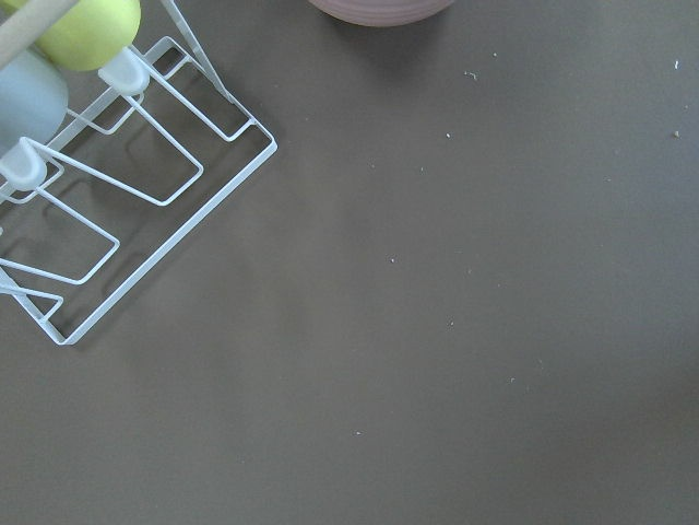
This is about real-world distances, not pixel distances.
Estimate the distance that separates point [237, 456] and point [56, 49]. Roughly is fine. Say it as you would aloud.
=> three hundred one millimetres
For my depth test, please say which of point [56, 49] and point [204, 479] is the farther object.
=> point [204, 479]
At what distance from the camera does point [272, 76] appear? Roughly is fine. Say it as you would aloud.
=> four hundred nineteen millimetres
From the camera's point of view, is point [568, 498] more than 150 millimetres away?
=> yes
